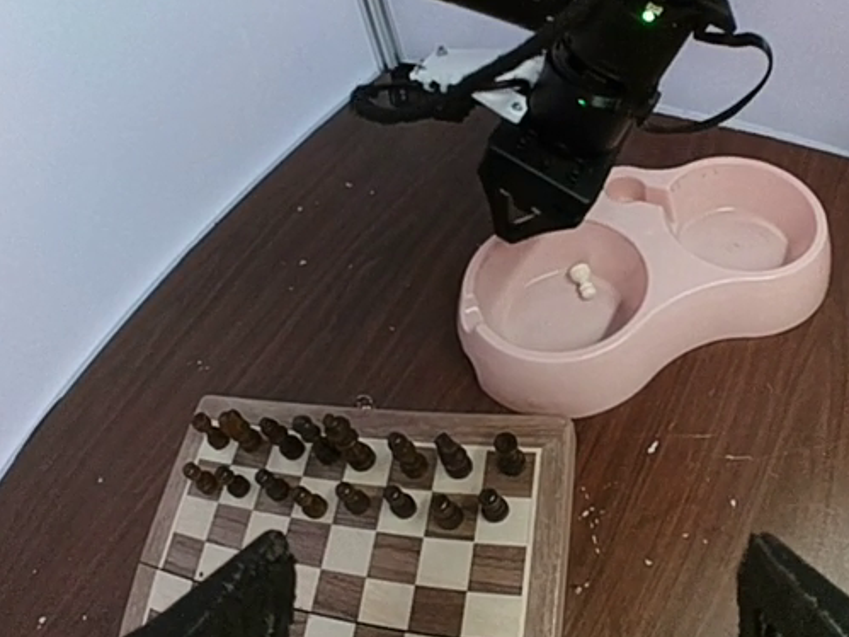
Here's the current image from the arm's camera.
> vertical distance from gripper axis to the board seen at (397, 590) (gripper frame)? Measure in inches.
7.7 in down
> How far should I advance the hand so its fingertips are level with the pawn seen at (400, 503)? Measure in inches.
6.4 in
> Distance from the jaw tips to the board along the approach axis? Measure in inches.
5.0 in
> How far must the arm move sideways so the gripper is aligned with the pawn seen at (400, 503)? Measure in inches.
2.7 in to the left
> What's the remaining forward stroke to the pink double bowl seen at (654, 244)? Measure in inches.
12.3 in
> Which side would I find the pink double bowl on relative to my fingers, left or right?
right
> How much do the fingers need to go left or right to get in line with the board? Measure in inches.
2.7 in to the left
